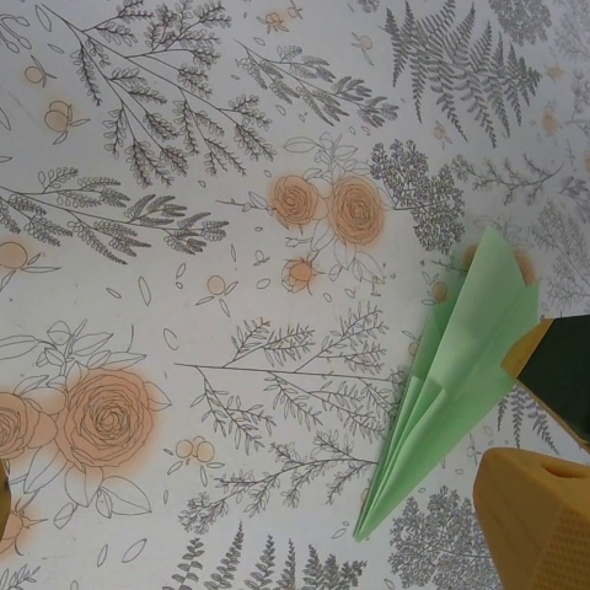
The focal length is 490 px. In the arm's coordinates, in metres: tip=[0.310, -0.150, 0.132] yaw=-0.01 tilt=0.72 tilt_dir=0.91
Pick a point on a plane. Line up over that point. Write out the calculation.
Plane: at (457, 381)
Where the gripper would land: (104, 409)
Error right in the picture ≈ 0.214 m
Error up in the picture ≈ 0.002 m
Picture right, in the arm's axes = (cos(yaw), sin(yaw)) = (cos(-0.01), sin(-0.01)) = (1.000, -0.010)
Picture up, in the arm's axes = (-sin(yaw), cos(yaw)) = (0.010, 1.000)
Move = error right × picture right + error up × picture up = 0.214 × (1.000, -0.010) + 0.002 × (0.010, 1.000) = (0.214, 0.000) m
Target = tip + move = (0.310, -0.150) + (0.214, 0.000) = (0.524, -0.150) m
Distance to move = √(0.214² + 0.000²) = 0.214 m
Lined up before the move (within 0.02 m)? 0.214 ≥ 0.02, so no
